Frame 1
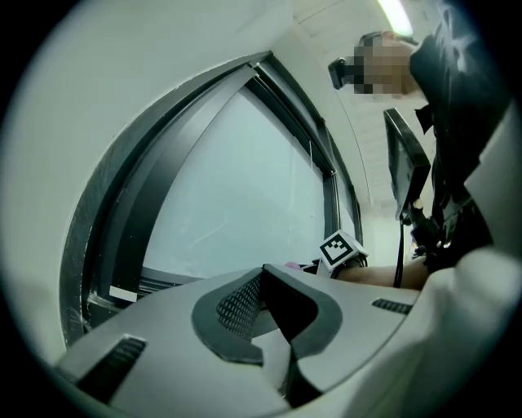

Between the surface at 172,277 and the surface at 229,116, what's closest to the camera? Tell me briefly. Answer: The surface at 172,277, by the look of it.
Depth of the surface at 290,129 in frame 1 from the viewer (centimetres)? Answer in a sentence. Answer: The depth is 59.7 centimeters.
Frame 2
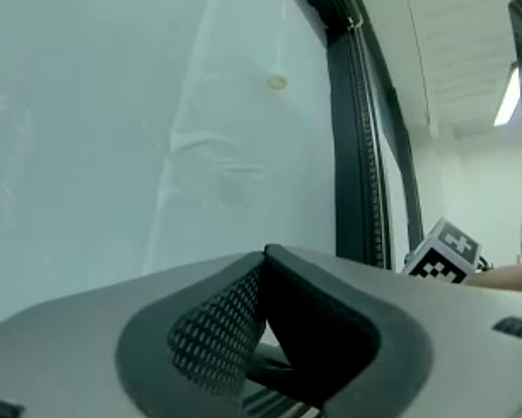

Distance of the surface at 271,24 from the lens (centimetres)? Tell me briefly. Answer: Approximately 34.7 centimeters.
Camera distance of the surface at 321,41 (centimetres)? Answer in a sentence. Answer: That's 56.3 centimeters.
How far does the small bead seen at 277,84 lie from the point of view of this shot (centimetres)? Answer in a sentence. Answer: I'd estimate 34.8 centimeters.
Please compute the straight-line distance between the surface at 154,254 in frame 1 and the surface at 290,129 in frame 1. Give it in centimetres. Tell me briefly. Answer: Roughly 75.0 centimeters.
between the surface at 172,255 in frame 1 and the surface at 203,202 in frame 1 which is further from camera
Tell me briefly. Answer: Looks like the surface at 203,202 in frame 1.
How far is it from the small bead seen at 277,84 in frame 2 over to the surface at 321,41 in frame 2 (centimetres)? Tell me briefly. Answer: Approximately 35.5 centimeters.
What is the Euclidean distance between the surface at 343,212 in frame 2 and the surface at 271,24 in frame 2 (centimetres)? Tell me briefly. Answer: About 37.6 centimeters.
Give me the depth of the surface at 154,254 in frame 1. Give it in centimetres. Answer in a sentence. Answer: It's roughly 16.3 centimeters from the lens.
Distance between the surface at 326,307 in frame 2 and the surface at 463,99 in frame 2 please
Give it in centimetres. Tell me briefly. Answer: approx 334.5 centimeters
